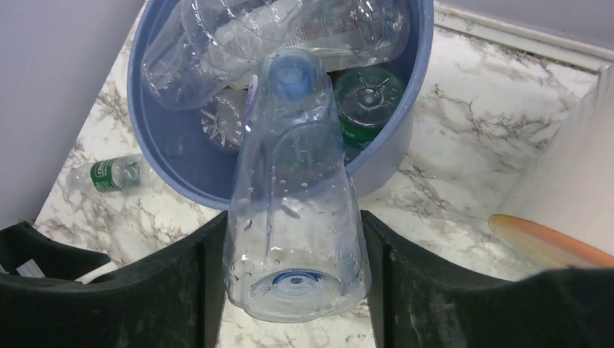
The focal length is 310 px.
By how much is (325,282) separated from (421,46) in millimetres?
149

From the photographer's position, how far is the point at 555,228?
0.198 metres

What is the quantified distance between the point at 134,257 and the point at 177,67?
46.5cm

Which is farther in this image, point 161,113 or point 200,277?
point 161,113

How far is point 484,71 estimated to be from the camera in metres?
0.427

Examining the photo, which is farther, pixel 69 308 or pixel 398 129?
pixel 398 129

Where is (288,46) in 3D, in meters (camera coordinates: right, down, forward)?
(-0.015, -0.093, 0.225)

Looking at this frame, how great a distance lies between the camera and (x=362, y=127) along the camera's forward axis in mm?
251

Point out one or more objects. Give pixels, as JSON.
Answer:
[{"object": "clear bottle", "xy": [289, 145]}, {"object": "crowded bin", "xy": [391, 145]}]

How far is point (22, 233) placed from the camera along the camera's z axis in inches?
15.81

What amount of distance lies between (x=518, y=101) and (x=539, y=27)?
3.91 inches

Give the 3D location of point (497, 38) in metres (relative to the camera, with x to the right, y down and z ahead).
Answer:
(0.259, -0.188, 0.426)

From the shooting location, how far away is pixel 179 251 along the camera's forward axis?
0.309 ft

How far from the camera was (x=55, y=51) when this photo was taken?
62.9cm

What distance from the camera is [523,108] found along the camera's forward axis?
40.4 centimetres

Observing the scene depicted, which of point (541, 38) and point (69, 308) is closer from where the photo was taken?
point (69, 308)

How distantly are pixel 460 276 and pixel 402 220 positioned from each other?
38.0 cm

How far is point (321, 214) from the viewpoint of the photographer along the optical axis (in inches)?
4.88
